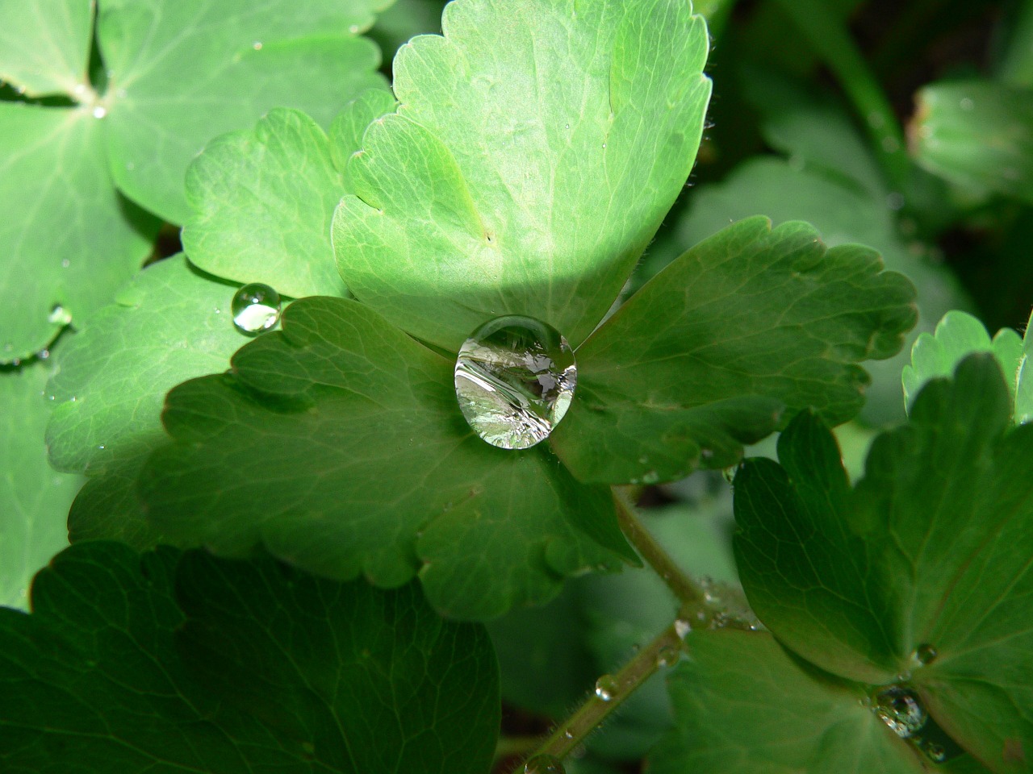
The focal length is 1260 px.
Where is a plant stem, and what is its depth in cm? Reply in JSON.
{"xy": [615, 692], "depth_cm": 6.1}
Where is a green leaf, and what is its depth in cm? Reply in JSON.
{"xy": [369, 471], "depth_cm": 5.6}
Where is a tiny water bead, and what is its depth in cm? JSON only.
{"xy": [515, 380], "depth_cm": 5.8}
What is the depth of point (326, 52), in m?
0.08
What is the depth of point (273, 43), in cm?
7.8
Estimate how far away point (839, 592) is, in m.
0.06
